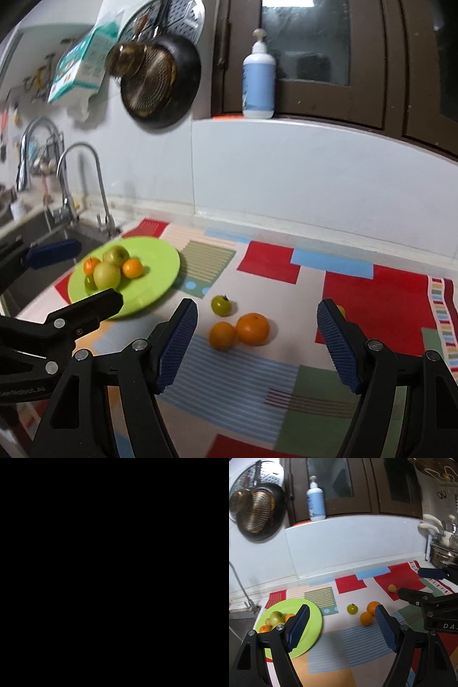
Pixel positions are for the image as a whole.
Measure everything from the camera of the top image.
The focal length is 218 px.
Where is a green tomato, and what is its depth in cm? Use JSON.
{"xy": [221, 304], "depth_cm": 28.0}
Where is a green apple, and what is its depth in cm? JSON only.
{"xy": [115, 255], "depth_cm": 32.0}
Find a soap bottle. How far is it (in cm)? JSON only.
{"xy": [258, 81], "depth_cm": 31.2}
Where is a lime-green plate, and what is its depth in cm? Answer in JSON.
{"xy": [155, 267], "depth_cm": 35.9}
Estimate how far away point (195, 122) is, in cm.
37.8
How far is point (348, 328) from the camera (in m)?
0.086
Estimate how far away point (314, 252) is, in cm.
40.8
